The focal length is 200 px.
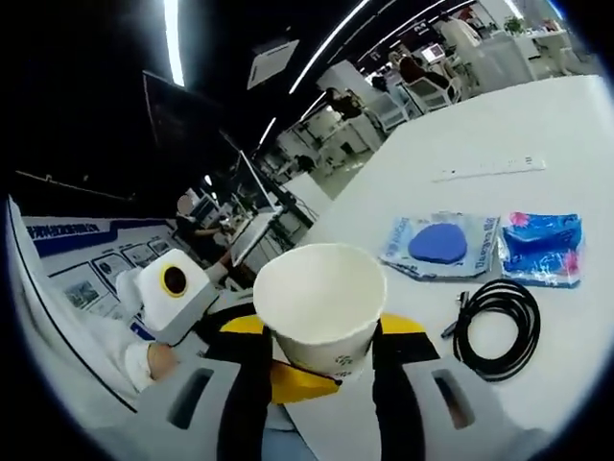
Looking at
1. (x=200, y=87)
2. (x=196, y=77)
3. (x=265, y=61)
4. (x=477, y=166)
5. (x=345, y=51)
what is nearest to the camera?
(x=477, y=166)

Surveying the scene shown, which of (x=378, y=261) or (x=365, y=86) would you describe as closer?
(x=378, y=261)

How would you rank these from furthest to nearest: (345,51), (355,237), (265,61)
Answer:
(345,51)
(265,61)
(355,237)

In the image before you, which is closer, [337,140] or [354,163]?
[354,163]

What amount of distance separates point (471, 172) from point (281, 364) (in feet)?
1.557

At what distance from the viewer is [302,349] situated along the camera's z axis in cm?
7.0

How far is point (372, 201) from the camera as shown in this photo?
59.0 cm

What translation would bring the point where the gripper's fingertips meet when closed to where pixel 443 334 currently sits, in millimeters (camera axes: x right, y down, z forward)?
(142, 78, 56)

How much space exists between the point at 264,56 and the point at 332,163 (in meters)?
3.064

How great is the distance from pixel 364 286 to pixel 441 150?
1.967ft

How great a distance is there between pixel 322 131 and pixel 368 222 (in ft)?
17.102

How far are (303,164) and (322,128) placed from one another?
1.201 m

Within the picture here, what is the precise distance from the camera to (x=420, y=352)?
0.061 metres

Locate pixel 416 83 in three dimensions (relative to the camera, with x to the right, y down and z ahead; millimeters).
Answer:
(1192, -1690, 1772)

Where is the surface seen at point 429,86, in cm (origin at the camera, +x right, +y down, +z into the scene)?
(136.8, -167.8, 176.9)

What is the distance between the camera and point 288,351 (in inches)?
3.14

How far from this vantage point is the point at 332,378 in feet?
0.275

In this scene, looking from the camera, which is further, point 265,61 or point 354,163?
point 354,163

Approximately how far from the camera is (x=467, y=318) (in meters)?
0.164

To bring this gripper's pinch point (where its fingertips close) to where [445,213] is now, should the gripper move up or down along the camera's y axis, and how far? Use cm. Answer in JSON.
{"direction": "up", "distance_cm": 7.4}

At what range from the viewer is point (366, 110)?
3.116 metres

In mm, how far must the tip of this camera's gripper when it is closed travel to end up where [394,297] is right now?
208

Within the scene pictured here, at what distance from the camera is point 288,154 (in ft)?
16.904

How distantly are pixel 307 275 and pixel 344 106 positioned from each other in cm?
372.4

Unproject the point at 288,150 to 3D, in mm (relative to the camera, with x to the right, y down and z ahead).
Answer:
(-771, -1979, 5135)

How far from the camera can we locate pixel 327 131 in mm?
5084

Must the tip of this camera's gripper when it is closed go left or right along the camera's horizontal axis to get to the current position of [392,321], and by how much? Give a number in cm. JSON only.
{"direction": "right", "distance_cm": 2.7}
